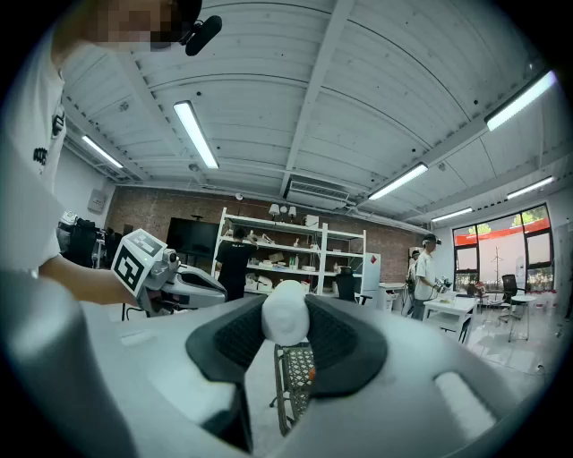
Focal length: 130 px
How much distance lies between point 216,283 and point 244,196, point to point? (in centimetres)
Looks like 301.9 cm.

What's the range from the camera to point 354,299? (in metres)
Its depth is about 2.498 m.

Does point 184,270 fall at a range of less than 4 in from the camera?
No

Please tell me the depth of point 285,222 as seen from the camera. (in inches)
That's 117.5 in.

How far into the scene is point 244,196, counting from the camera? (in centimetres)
Around 300.4 cm.

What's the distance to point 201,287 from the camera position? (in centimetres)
Somewhere near 20.3 cm.

